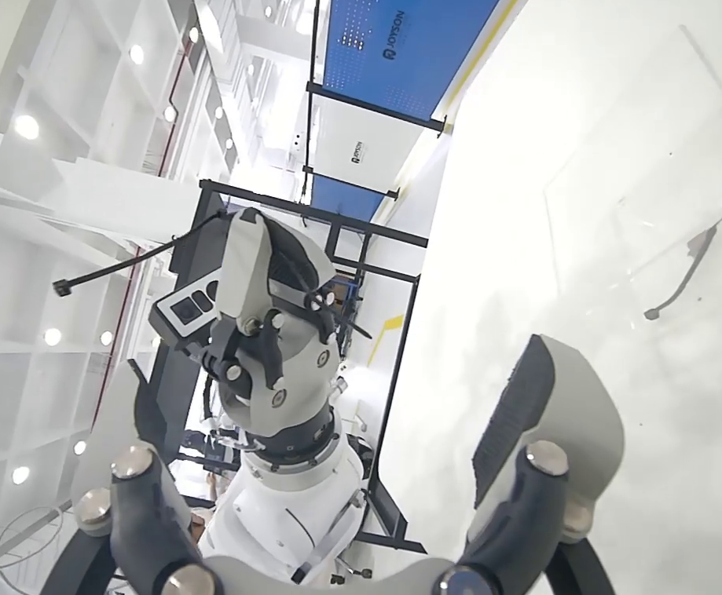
Distance, the point at <430, 160> to the point at <53, 409> in feet? Round it. Digits only.
=> 16
how far away is the point at <163, 104> from the point at <591, 46>
Answer in feet. Round it. Digits only.
=> 18
Next: the point at <649, 62> or the point at <591, 46>, which is closer to the camera?
=> point at <649, 62>
